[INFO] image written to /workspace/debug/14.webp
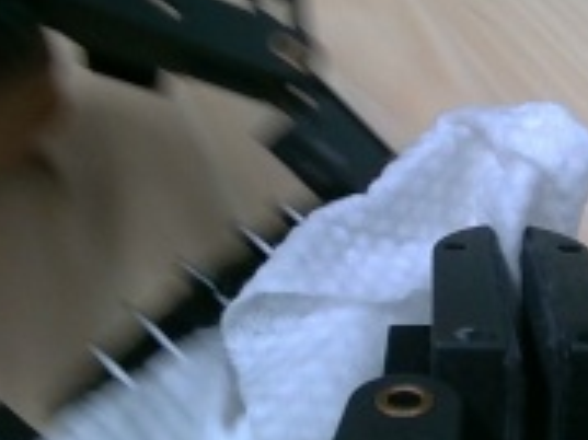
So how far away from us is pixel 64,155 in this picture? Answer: 21.8 cm
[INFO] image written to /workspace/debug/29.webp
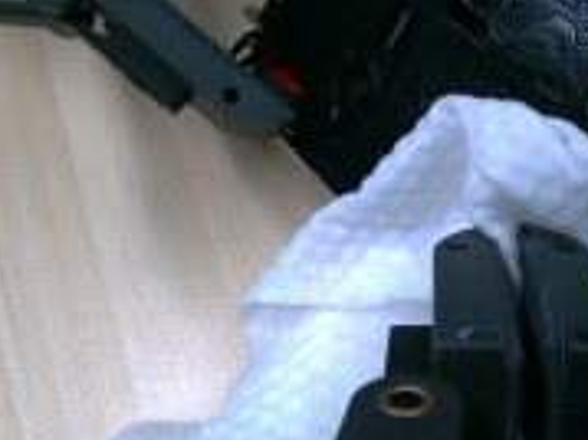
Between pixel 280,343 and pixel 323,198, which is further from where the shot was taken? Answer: pixel 323,198
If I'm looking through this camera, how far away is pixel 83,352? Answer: 15.8 cm
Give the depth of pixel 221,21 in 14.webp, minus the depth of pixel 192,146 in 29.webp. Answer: -5.6 cm
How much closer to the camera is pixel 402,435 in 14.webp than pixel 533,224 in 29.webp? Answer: 2.7 cm
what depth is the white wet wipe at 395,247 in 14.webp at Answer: 9.3 cm
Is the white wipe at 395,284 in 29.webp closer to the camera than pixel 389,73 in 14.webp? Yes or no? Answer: yes
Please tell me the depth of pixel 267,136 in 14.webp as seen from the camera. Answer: 14.3 cm
